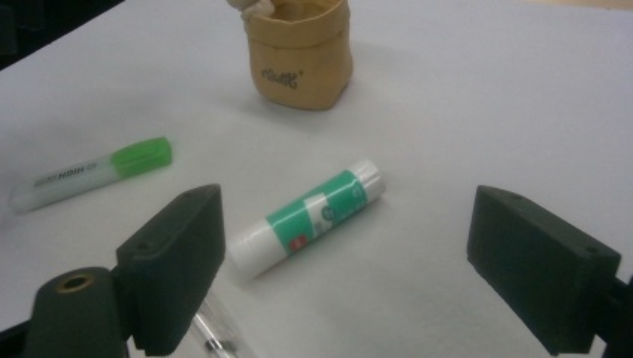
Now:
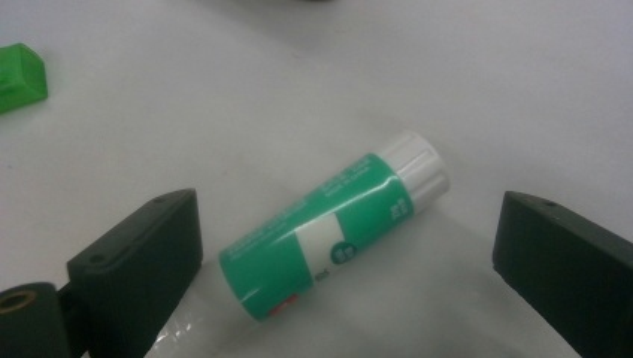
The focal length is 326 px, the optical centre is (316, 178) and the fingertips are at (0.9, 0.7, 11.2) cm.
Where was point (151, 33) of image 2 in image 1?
[230, 129]
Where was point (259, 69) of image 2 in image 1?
[287, 143]
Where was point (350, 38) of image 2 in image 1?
[338, 126]
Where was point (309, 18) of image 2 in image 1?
[316, 119]
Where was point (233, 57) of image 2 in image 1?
[273, 138]
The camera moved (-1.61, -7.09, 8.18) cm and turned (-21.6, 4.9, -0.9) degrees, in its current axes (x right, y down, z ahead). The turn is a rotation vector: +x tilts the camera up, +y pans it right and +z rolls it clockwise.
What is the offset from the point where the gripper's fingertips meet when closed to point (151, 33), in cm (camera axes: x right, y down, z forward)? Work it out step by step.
In image 1: (230, 129)
Lens distortion: small
Without the rotation = (230, 129) rotated by (21.6, -4.9, 0.9) degrees = (186, -17)
Shift in y = -17 - 33 = -50 px
Pixels from centre = -17 - 178 = -195 px
Depth = (focal length * move down - pixels from centre * move ahead) / shift = (326 * (-7.09) - (-195) * 8.18) / (-50) = (-2311.34 - (-1595.1)) / (-50) = -716.24 / (-50) = 14.3 cm
Right of the camera = (x - centre x) * depth / focal length = (151 - 316) * 14.3 / 326 = -7.2 cm
Down from the camera = (y - centre y) * depth / focal length = (33 - 178) * 14.3 / 326 = -6.4 cm
From the fingertips = (right, down, depth) - fingertips = (-7.2, -6.4, 14.3) - (0.9, 0.7, 11.2) = (-8.1, -7.1, 3.1) cm
Would the fingertips close on that exact spot? no
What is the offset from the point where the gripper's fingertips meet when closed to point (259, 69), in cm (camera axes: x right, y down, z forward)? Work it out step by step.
In image 1: (287, 143)
Lens distortion: small
Without the rotation = (287, 143) rotated by (21.6, -4.9, 0.9) degrees = (255, 4)
Shift in y = 4 - 69 = -65 px
Pixels from centre = 4 - 178 = -174 px
Depth = (focal length * move down - pixels from centre * move ahead) / shift = (326 * (-7.09) - (-174) * 8.18) / (-65) = (-2311.34 - (-1423.32)) / (-65) = -888.02 / (-65) = 13.7 cm
Right of the camera = (x - centre x) * depth / focal length = (259 - 316) * 13.7 / 326 = -2.4 cm
Down from the camera = (y - centre y) * depth / focal length = (69 - 178) * 13.7 / 326 = -4.6 cm
From the fingertips = (right, down, depth) - fingertips = (-2.4, -4.6, 13.7) - (0.9, 0.7, 11.2) = (-3.3, -5.3, 2.5) cm
Would the fingertips close on that exact spot? no
